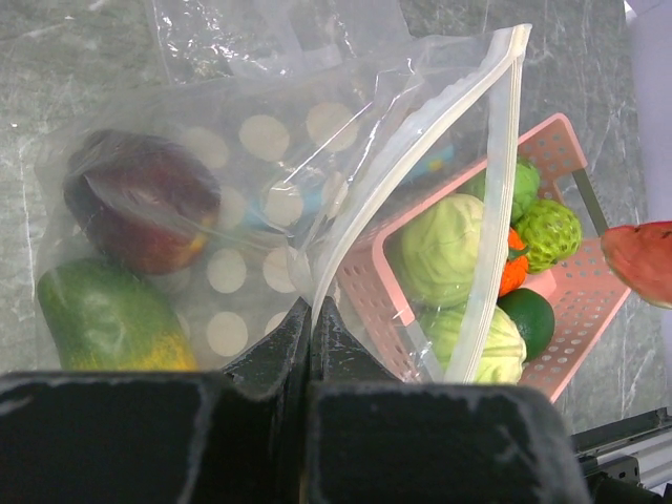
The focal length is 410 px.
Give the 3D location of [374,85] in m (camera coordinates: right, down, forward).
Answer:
(0.038, -0.163, 0.395)

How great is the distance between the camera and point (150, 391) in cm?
3.3

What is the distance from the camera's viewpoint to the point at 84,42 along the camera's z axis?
0.274m

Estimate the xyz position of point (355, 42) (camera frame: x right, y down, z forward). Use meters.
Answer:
(0.020, -0.204, 0.393)

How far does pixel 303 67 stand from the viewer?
36.0cm

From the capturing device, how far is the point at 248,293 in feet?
0.986

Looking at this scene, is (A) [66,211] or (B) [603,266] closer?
(A) [66,211]

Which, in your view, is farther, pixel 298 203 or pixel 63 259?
pixel 298 203

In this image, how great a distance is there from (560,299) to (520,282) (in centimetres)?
11.9

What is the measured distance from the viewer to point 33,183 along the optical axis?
0.250m

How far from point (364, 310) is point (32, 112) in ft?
0.865

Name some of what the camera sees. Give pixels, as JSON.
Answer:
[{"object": "pale zipper strip", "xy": [492, 194]}]

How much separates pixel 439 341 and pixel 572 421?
32.4 centimetres

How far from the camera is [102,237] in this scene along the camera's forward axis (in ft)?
0.767

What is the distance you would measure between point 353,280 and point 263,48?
20.8cm

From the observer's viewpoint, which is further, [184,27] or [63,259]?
[184,27]

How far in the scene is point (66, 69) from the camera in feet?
0.874

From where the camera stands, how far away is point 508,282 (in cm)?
38.4
